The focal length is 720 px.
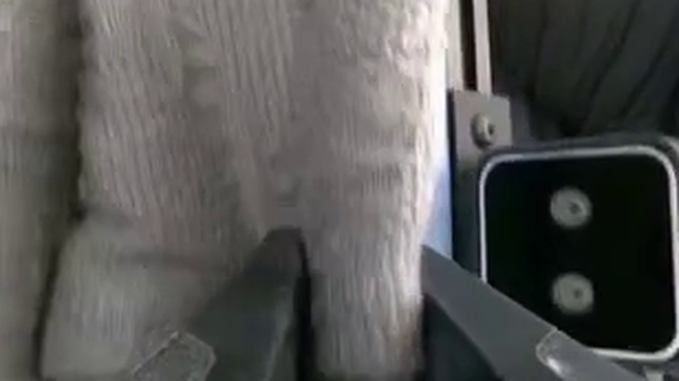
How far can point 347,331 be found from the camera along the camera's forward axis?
89mm

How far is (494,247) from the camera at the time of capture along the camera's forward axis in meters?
0.16

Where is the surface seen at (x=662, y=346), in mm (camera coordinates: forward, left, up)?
(144, -62, -30)

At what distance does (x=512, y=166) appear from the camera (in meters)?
0.16

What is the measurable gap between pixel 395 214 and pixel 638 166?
0.08 metres

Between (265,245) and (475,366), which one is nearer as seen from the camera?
(475,366)

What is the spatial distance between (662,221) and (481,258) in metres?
0.04

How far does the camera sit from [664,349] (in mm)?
144

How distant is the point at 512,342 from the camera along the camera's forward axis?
74mm

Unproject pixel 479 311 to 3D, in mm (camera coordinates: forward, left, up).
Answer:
(82, -15, -13)

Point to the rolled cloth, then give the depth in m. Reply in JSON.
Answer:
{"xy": [362, 302], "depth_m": 0.089}

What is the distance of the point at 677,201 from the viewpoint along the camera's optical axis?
14.6 cm

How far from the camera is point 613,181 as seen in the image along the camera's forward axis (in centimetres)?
15.2

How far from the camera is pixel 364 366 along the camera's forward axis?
0.09m

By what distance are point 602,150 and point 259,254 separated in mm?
88
